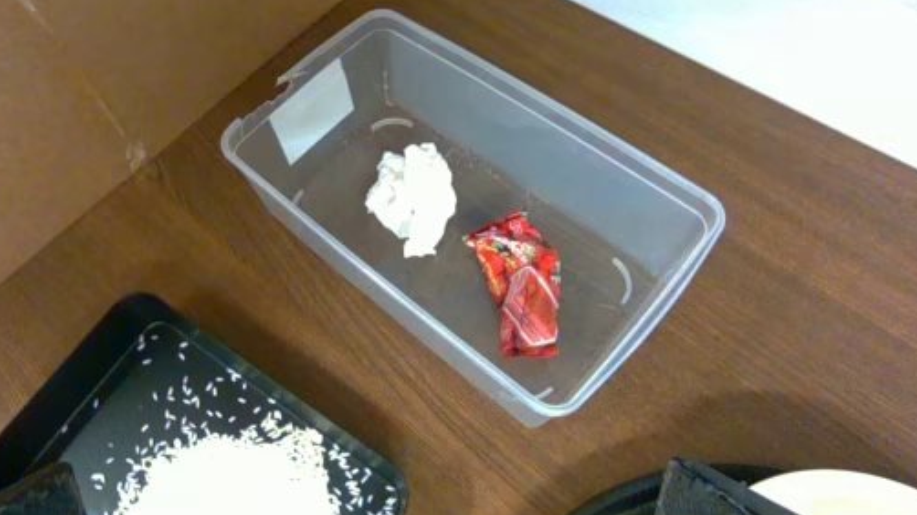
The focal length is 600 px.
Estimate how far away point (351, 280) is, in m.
0.479
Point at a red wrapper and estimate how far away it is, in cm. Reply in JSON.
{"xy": [516, 282], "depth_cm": 44.2}
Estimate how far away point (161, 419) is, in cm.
45.2
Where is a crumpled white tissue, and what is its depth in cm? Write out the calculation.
Position in the image: (413, 198)
Edge pixels: (398, 236), (433, 142)
Apparent span = √((433 - 398)² + (236 - 142)²) = 100 px
Actual span ≈ 8.1 cm
Distance from the camera = focal length · actual span / apparent span = 600 · 8.1 / 100 = 48.6 cm
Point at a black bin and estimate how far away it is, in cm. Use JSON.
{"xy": [46, 437], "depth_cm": 44.8}
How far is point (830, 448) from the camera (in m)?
0.401
